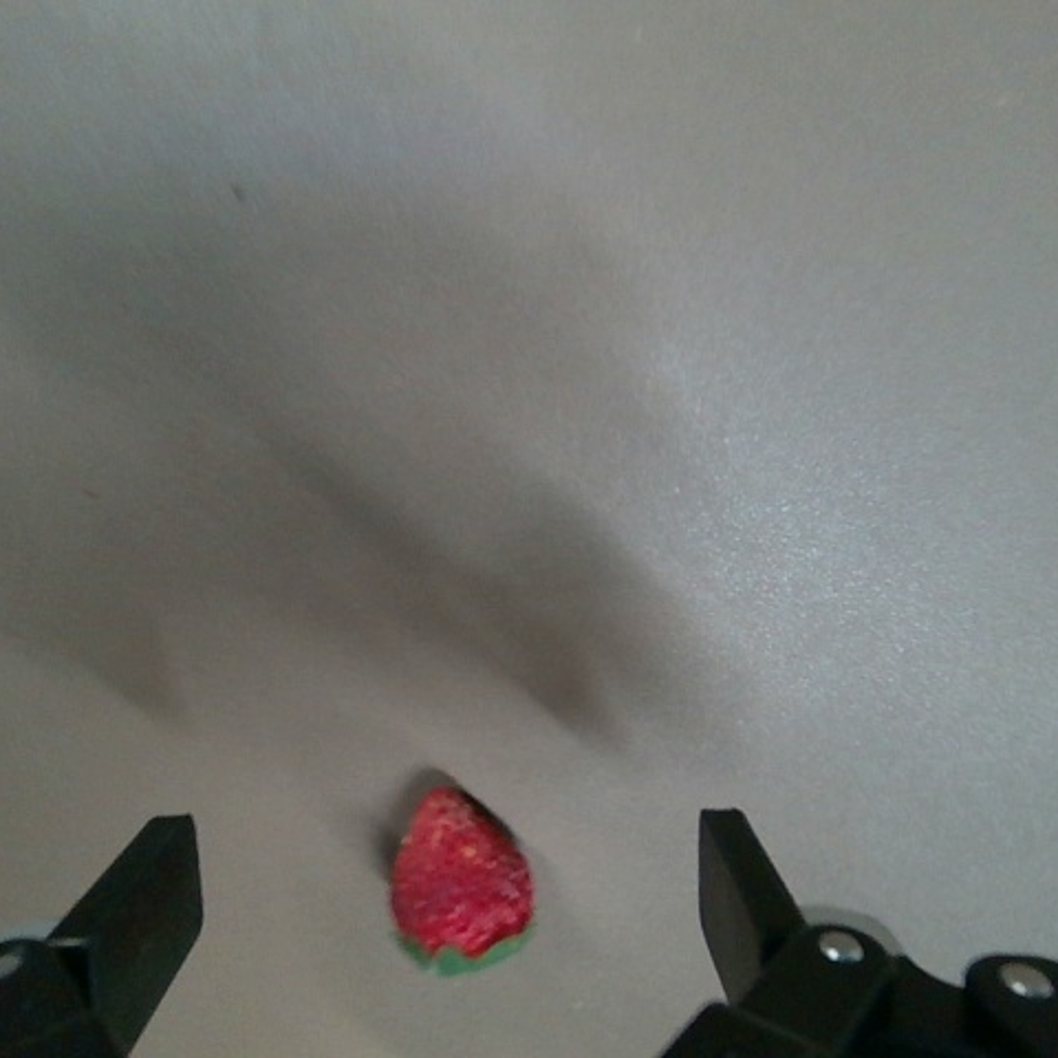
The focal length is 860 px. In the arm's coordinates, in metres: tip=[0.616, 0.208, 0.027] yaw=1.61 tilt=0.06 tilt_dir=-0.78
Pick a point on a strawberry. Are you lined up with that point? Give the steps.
Strawberry: at (461, 876)
Where the gripper would land: (465, 773)
Offset right in the image: about 0.000 m
Offset up in the image: about -0.014 m
Image right, in the arm's axes = (cos(yaw), sin(yaw)) = (cos(1.61), sin(1.61)) = (-0.039, 0.999)
Image up, in the arm's axes = (-sin(yaw), cos(yaw)) = (-0.999, -0.039)
Move = offset right * image right + offset up * image up = 0.000 * (-0.039, 0.999) + (-0.014) * (-0.999, -0.039) = (0.014, 0.001) m
Target = tip + move = (0.616, 0.208) + (0.014, 0.001) = (0.630, 0.209) m
Length of the move = sqrt(0.014^2 + 0.001^2) = 0.014 m
Lined up (within 0.02 m)? 0.014 < 0.02, so yes
